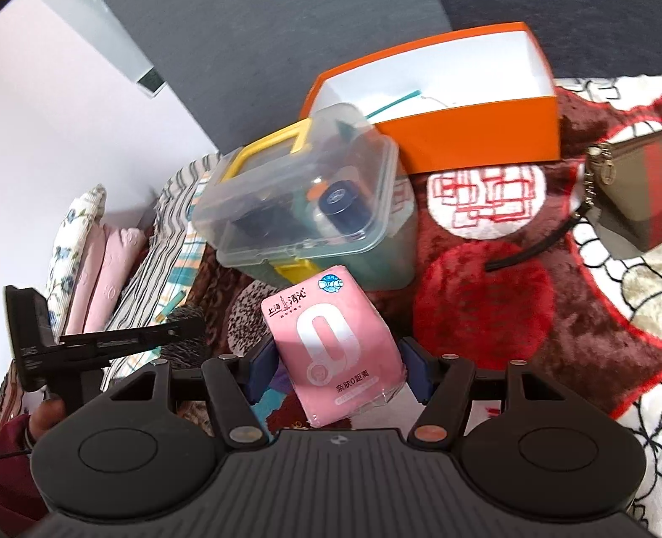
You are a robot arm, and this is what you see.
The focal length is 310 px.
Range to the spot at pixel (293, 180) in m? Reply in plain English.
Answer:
Depth: 0.247 metres.
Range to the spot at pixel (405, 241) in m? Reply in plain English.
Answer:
Depth: 0.331 metres.
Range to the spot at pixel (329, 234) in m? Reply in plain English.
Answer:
Depth: 0.281 metres.
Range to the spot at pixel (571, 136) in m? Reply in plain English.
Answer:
Depth: 0.281 metres.
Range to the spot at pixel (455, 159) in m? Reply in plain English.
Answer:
Depth: 0.337 metres.
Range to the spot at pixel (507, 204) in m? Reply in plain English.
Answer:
Depth: 0.324 metres.
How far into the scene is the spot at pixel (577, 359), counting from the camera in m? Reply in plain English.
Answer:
About 0.209 metres.
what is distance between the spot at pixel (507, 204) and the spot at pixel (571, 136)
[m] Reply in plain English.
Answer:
I'd say 0.136 metres.
